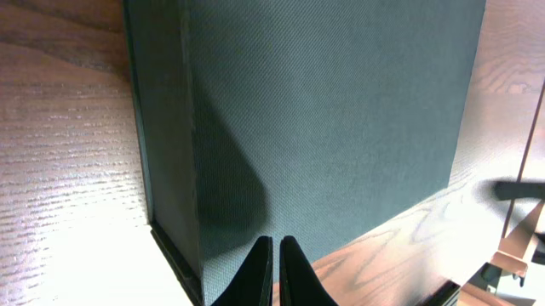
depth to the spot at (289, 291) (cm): 6.1
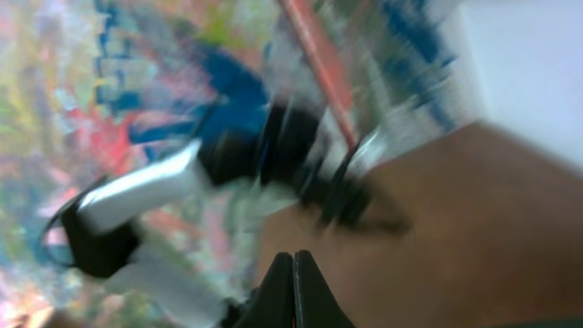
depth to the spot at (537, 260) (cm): 53.5
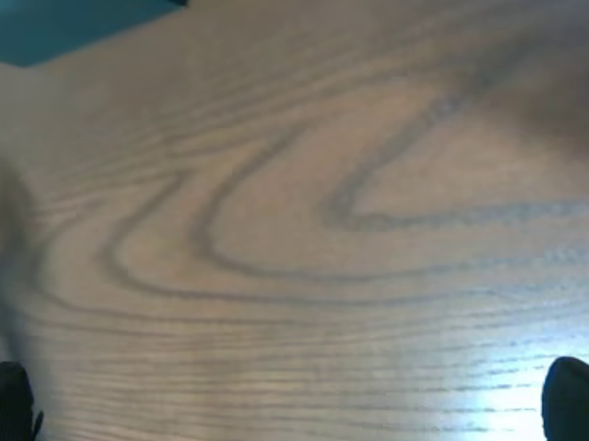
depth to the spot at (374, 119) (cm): 23.9
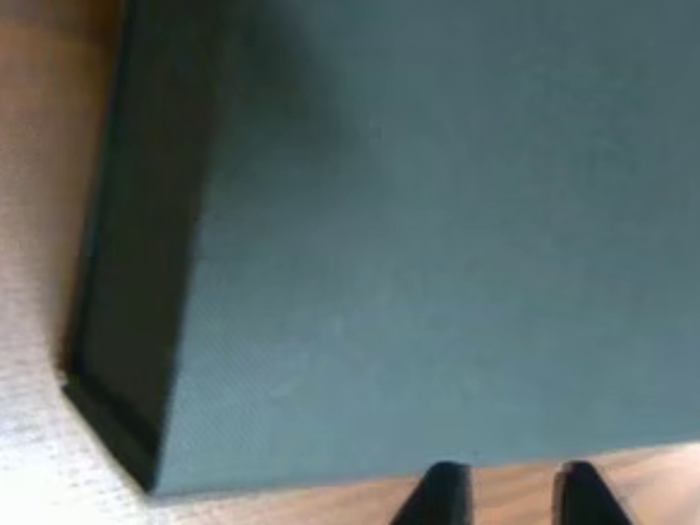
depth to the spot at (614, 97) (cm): 17.4
